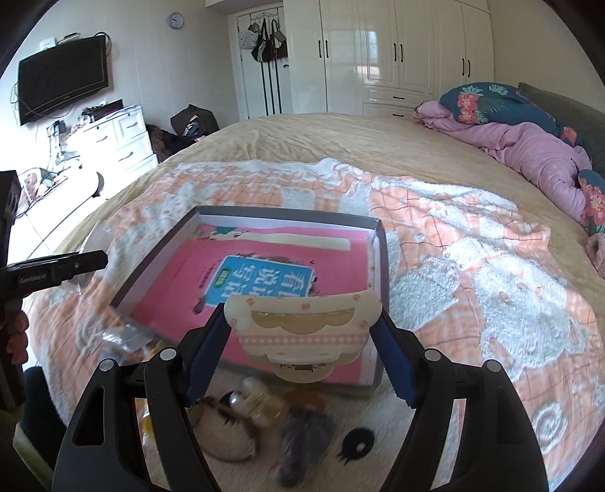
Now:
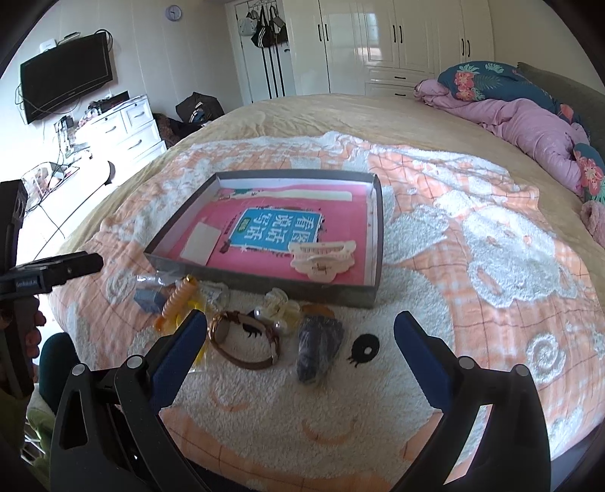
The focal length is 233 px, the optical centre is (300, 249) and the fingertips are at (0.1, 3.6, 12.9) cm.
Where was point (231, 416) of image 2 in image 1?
out of view
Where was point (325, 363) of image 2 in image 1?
[311, 470]
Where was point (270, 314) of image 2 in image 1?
[249, 409]
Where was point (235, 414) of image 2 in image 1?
out of view
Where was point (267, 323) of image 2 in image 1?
[245, 417]
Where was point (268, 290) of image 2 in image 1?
[246, 374]
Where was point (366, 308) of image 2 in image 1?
[362, 399]
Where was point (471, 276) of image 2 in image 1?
[483, 350]
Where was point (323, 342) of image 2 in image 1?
[310, 446]
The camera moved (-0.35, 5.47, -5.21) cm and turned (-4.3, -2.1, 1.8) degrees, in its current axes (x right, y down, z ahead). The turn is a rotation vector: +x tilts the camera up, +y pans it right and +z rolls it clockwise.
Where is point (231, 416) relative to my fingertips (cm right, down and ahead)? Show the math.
Same point in image 1: out of view, so can't triangulate
Depth ≈ 15.6 cm
Right of the camera ≈ -6.0 cm
Down from the camera ≈ 14.4 cm
From the fingertips = (right, down, depth) - fingertips = (-6.0, 14.4, 15.6) - (0.1, 3.6, 12.9) = (-6.1, 10.8, 2.7) cm
Between the fingers? no
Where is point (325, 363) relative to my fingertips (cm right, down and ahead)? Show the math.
Same point in image 1: (311, 470)
Lens distortion: too large to triangulate
Depth ≈ 17.1 cm
Right of the camera ≈ 2.0 cm
Down from the camera ≈ 9.2 cm
From the fingertips = (right, down, depth) - fingertips = (2.0, 9.2, 17.1) - (0.1, 3.6, 12.9) = (1.9, 5.6, 4.2) cm
Between the fingers? no
